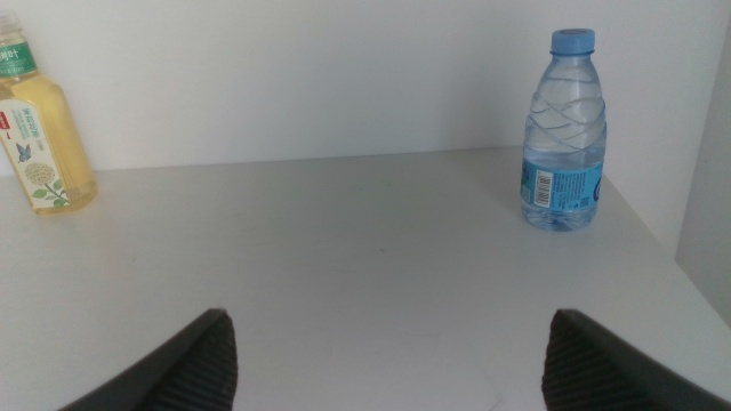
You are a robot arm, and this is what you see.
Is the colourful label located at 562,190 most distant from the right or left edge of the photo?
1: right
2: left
2
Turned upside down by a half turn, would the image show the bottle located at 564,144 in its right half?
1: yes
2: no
2
